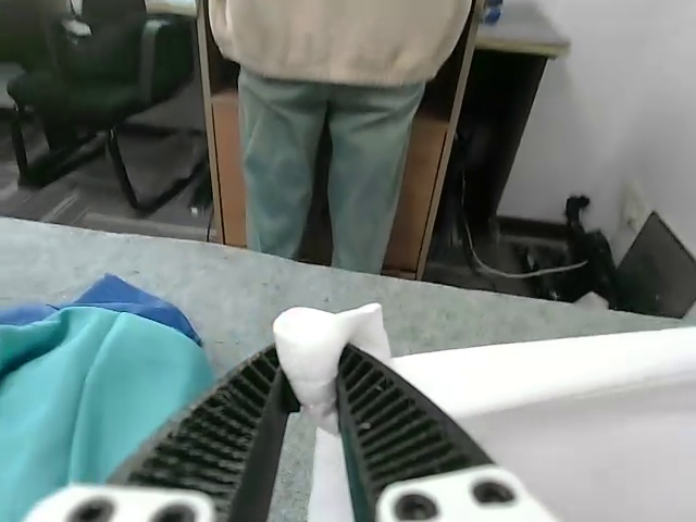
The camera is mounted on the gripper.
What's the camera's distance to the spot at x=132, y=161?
~204 cm

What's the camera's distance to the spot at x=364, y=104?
~93 cm

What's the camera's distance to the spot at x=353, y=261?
~118 cm

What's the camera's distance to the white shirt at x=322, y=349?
~12 cm

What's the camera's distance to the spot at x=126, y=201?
~183 cm

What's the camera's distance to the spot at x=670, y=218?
~136 cm

